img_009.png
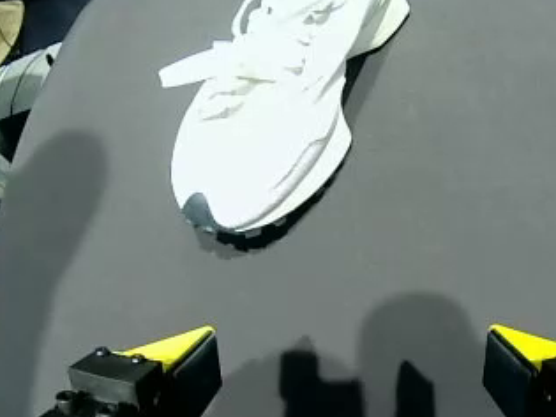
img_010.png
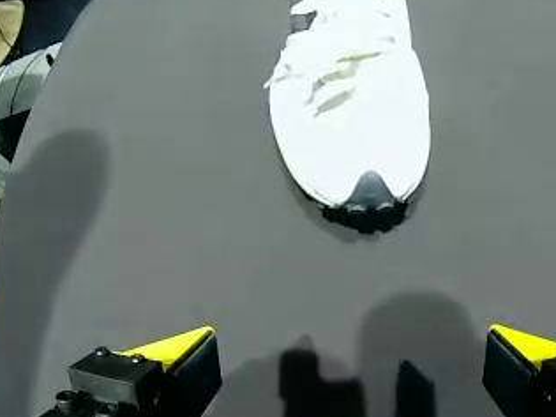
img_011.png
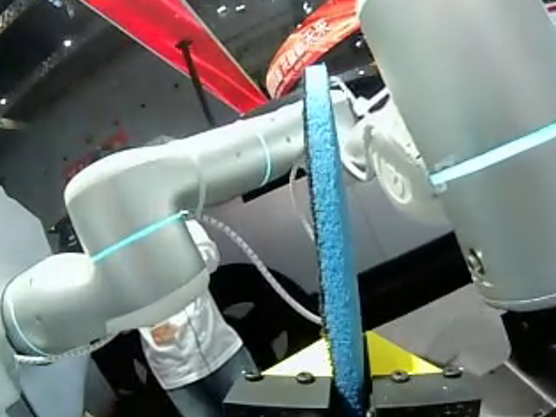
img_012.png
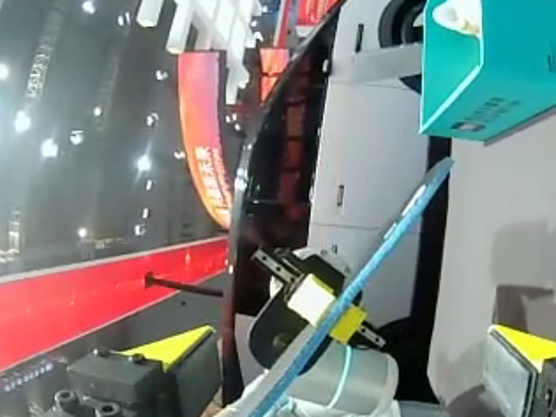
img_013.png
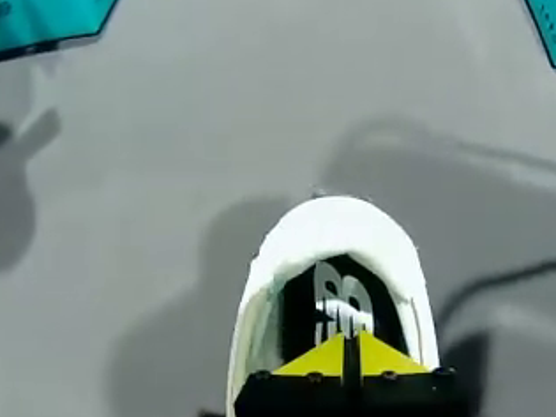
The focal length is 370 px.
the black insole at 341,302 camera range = 123 millimetres
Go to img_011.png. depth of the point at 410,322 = 920 millimetres
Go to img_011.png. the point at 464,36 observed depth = 132 millimetres
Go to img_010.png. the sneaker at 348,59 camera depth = 206 millimetres
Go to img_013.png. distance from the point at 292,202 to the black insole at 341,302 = 112 millimetres
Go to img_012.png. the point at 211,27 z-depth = 7227 millimetres
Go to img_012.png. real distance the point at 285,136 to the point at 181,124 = 4980 millimetres
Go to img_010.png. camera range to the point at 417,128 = 195 millimetres
